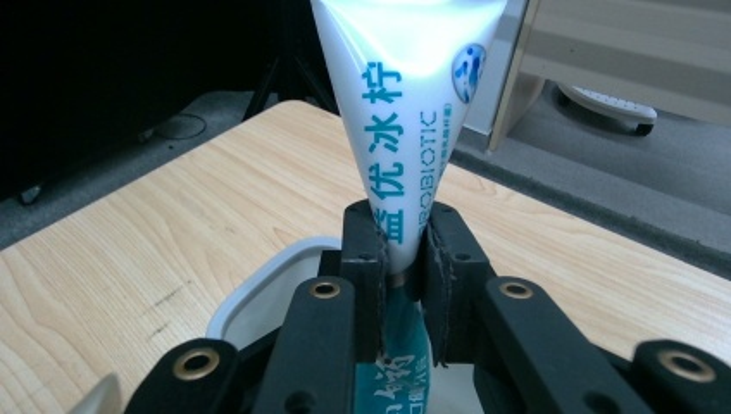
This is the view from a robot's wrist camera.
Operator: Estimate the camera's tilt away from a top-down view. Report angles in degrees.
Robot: 46°
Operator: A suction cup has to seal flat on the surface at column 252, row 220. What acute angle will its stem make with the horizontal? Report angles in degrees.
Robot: 90°
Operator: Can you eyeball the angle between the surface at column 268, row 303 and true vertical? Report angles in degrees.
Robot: 8°
